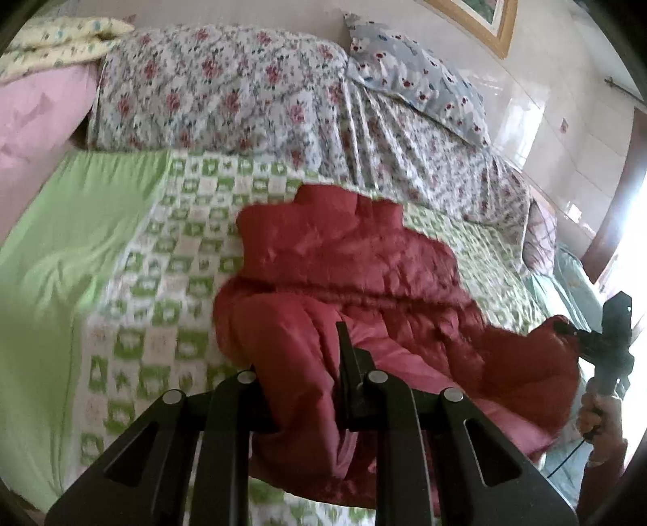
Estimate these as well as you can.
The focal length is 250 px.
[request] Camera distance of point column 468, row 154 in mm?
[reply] approx. 693 mm
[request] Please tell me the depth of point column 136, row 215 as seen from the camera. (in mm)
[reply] approx. 394 mm
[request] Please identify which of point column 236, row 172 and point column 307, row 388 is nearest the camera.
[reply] point column 307, row 388
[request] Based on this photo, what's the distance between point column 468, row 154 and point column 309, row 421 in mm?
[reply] approx. 946 mm
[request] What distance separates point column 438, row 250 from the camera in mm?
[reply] approx. 459 mm
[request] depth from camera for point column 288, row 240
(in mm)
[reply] approx. 357 mm
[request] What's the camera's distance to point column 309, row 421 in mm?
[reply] approx. 68 mm
